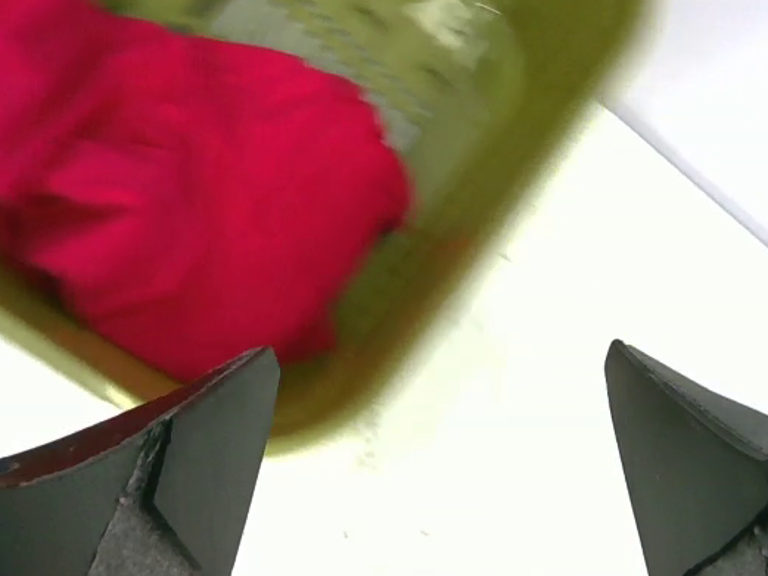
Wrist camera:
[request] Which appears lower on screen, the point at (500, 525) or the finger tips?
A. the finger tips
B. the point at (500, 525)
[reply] B. the point at (500, 525)
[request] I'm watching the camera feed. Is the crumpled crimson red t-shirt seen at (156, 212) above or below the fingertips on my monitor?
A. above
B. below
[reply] A. above
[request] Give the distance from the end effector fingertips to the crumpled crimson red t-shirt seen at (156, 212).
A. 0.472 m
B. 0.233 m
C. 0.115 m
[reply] B. 0.233 m
